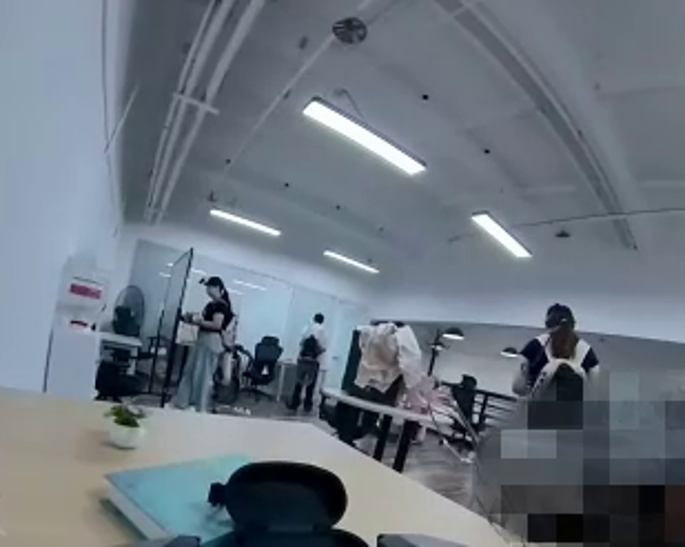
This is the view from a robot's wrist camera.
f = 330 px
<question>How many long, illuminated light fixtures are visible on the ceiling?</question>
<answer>There are four long, illuminated light fixtures on the ceiling.</answer>
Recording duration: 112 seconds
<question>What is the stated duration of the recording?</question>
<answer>The stated duration of the recording is 112 seconds.</answer>
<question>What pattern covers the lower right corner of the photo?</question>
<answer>A blocky, pixelated mosaic</answer>
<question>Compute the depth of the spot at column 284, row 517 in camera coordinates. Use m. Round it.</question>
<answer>0.3</answer>
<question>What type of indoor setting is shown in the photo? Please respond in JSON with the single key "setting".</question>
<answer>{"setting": "office"}</answer>
